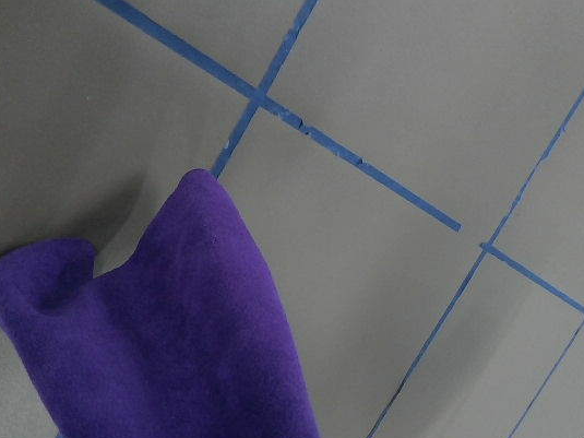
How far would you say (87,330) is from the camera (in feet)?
1.05

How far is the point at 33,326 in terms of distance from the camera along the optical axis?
0.31m

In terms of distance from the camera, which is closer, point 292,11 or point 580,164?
point 292,11

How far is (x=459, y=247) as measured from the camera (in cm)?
61.8

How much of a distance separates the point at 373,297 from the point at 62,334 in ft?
1.14

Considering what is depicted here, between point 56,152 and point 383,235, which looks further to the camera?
point 383,235

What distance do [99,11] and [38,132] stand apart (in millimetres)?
87

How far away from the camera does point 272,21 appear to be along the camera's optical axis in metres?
0.38

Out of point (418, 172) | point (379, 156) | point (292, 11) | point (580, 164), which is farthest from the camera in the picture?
point (580, 164)

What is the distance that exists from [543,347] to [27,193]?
2.713 feet

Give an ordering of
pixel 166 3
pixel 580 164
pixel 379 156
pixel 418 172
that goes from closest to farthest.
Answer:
pixel 166 3 → pixel 379 156 → pixel 418 172 → pixel 580 164

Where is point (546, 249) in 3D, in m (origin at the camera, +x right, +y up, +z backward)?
(0.371, -0.045, -0.731)

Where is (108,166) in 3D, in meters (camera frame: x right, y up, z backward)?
(-0.130, 0.037, -0.363)

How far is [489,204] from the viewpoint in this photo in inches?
24.28

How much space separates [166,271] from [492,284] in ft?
1.69

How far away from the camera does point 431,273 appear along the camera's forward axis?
610mm

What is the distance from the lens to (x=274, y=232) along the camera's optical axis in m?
0.46

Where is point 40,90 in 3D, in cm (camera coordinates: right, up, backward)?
(-15.8, 8.1, -32.2)

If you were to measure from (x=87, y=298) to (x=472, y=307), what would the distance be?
0.52m

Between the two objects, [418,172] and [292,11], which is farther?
[418,172]

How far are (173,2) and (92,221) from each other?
16.3 centimetres

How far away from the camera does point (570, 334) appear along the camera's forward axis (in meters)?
0.90

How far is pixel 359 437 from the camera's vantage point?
2.188 ft
